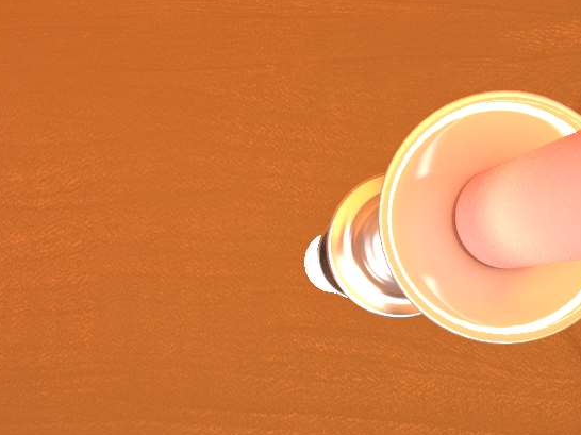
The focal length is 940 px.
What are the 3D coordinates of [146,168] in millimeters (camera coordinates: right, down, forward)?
(-43, -15, 283)

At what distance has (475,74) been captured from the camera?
29 cm

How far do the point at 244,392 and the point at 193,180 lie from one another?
0.21ft

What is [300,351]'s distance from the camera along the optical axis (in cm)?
28

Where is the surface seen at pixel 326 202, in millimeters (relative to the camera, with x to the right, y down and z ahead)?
(11, -4, 283)

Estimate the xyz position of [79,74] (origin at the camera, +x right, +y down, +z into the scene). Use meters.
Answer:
(-0.06, -0.04, 0.28)

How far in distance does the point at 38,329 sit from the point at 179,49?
94mm

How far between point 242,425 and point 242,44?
0.11 metres

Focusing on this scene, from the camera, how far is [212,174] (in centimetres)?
28

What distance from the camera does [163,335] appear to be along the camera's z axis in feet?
0.92

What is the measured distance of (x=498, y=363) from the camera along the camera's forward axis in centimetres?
28

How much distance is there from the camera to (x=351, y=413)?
0.28m

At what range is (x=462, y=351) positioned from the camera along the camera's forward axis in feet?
0.92

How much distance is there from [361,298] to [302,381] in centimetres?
3

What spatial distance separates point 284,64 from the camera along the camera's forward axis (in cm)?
29

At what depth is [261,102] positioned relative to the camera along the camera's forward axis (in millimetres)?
285

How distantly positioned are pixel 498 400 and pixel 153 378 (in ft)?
0.34

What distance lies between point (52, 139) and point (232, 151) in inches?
2.1
